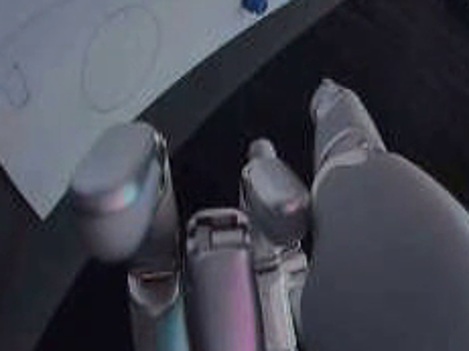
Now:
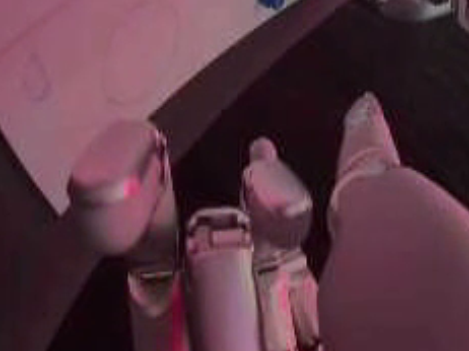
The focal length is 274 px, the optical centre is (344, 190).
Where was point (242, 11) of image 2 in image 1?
[225, 16]
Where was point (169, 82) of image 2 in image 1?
[151, 87]
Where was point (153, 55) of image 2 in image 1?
[134, 62]
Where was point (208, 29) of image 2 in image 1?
[190, 35]
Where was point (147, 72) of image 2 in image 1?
[128, 78]
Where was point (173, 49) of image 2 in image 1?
[154, 55]
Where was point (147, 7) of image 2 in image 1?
[126, 14]
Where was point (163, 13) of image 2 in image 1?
[143, 20]
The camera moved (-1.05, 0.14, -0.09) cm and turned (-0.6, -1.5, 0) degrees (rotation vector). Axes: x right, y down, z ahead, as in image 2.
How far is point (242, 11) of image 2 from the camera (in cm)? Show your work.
Same point in image 1: (225, 16)
Lens distortion: too large to triangulate
Estimated depth ≈ 23.2 cm
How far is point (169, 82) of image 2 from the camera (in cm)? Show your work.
Same point in image 1: (151, 87)
Lens distortion: too large to triangulate
Estimated depth ≈ 18.7 cm
